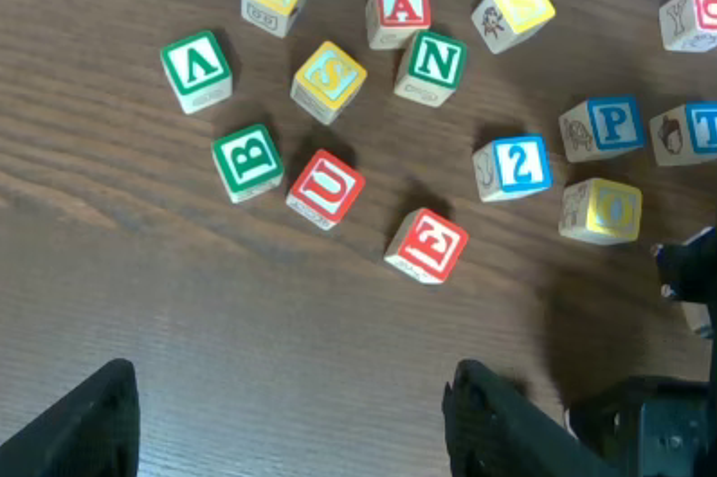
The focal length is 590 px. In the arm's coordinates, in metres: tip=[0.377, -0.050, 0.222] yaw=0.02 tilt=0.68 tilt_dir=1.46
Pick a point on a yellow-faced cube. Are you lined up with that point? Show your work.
Yellow-faced cube: at (600, 202)
Where the gripper would land, going straight down: (239, 341)
Error right in the image ≈ 0.194 m
Error up in the image ≈ 0.075 m
Image right, in the arm's axes = (cos(yaw), sin(yaw)) = (cos(0.02), sin(0.02)) = (1.000, 0.020)
Image up, in the arm's axes = (-sin(yaw), cos(yaw)) = (-0.020, 1.000)
Move = error right * image right + error up * image up = 0.194 * (1.000, 0.020) + 0.075 * (-0.020, 1.000) = (0.193, 0.079) m
Target = tip + move = (0.377, -0.050) + (0.193, 0.079) = (0.570, 0.029) m
Length of the move = sqrt(0.193^2 + 0.079^2) = 0.209 m
Lined up (within 0.02 m)? 0.209 >= 0.02, so no
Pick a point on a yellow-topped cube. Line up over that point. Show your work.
Yellow-topped cube: at (328, 78)
Where the gripper would land, going straight down: (239, 341)
Error right in the image ≈ 0.044 m
Error up in the image ≈ 0.140 m
Image right, in the arm's axes = (cos(yaw), sin(yaw)) = (cos(0.02), sin(0.02)) = (1.000, 0.020)
Image up, in the arm's axes = (-sin(yaw), cos(yaw)) = (-0.020, 1.000)
Move = error right * image right + error up * image up = 0.044 * (1.000, 0.020) + 0.140 * (-0.020, 1.000) = (0.041, 0.141) m
Target = tip + move = (0.377, -0.050) + (0.041, 0.141) = (0.418, 0.091) m
Length of the move = sqrt(0.041^2 + 0.141^2) = 0.147 m
Lined up already (within 0.02 m)? 0.147 >= 0.02, so no
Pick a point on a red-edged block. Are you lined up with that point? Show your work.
Red-edged block: at (328, 186)
Where the gripper would land, going straight down: (239, 341)
Error right in the image ≈ 0.044 m
Error up in the image ≈ 0.080 m
Image right, in the arm's axes = (cos(yaw), sin(yaw)) = (cos(0.02), sin(0.02)) = (1.000, 0.020)
Image up, in the arm's axes = (-sin(yaw), cos(yaw)) = (-0.020, 1.000)
Move = error right * image right + error up * image up = 0.044 * (1.000, 0.020) + 0.080 * (-0.020, 1.000) = (0.042, 0.081) m
Target = tip + move = (0.377, -0.050) + (0.042, 0.081) = (0.419, 0.031) m
Length of the move = sqrt(0.042^2 + 0.081^2) = 0.091 m
Lined up (within 0.02 m)? 0.091 >= 0.02, so no
